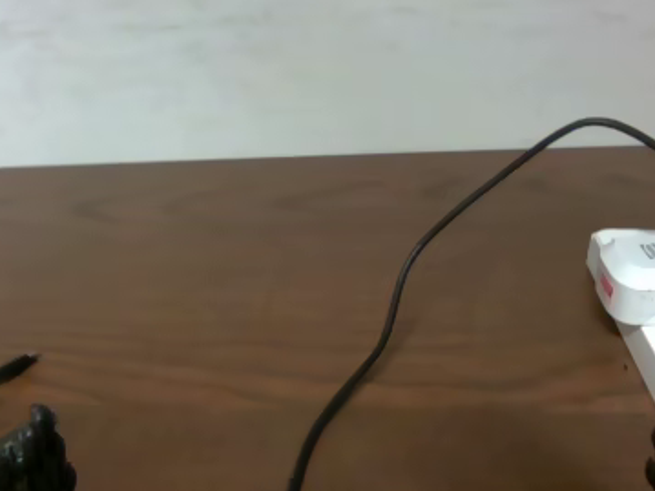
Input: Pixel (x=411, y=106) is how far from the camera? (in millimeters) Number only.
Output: 589
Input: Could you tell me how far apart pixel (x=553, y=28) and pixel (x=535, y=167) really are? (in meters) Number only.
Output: 0.127
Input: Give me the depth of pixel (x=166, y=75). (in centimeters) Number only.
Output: 60.3
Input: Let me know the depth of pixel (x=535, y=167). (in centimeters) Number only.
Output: 55.7
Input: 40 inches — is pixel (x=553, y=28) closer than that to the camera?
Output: Yes
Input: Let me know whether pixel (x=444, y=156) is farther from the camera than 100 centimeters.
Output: No
